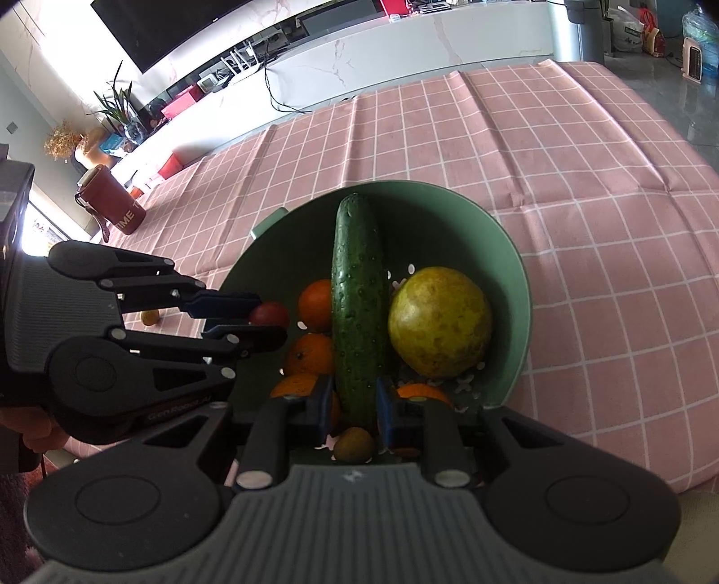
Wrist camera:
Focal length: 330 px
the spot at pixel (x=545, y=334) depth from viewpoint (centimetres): 20.1
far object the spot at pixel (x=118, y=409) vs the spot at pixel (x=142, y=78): spot at pixel (x=142, y=78)
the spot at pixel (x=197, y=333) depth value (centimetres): 32.9
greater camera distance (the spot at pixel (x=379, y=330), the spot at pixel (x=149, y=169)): spot at pixel (x=149, y=169)
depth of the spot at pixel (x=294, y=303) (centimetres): 25.7
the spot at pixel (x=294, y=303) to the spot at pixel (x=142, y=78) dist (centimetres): 230.5
